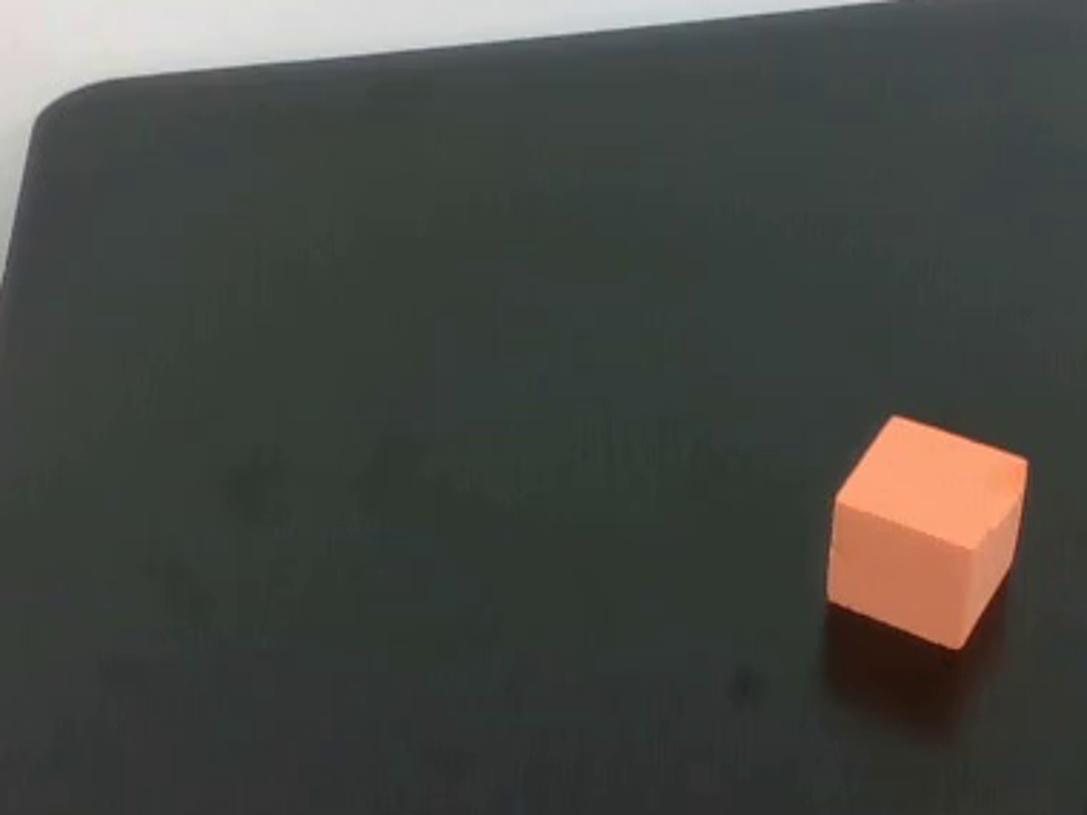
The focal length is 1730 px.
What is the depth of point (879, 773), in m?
0.409
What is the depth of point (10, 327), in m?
0.564
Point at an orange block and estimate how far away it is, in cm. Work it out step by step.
Position in the image: (928, 533)
Edges: (889, 627), (957, 435)
Apparent span = √((957 − 889)² + (627 − 435)²) = 204 px
Physical span ≈ 5.2 cm
Distance = focal length × physical span ÷ apparent span = 1730 × 5.2 ÷ 204 = 44.1 cm
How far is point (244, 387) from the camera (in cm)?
53.4
